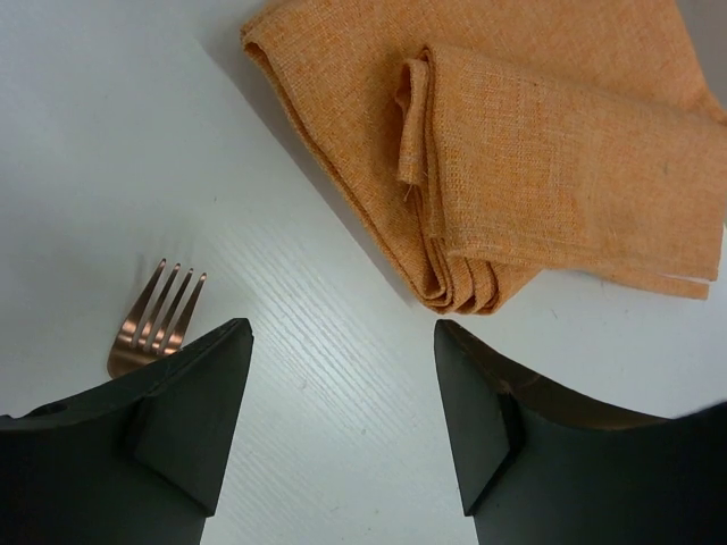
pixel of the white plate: Not in the image
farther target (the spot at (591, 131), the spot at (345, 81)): spot at (591, 131)
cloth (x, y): (545, 149)
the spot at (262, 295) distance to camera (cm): 22.3
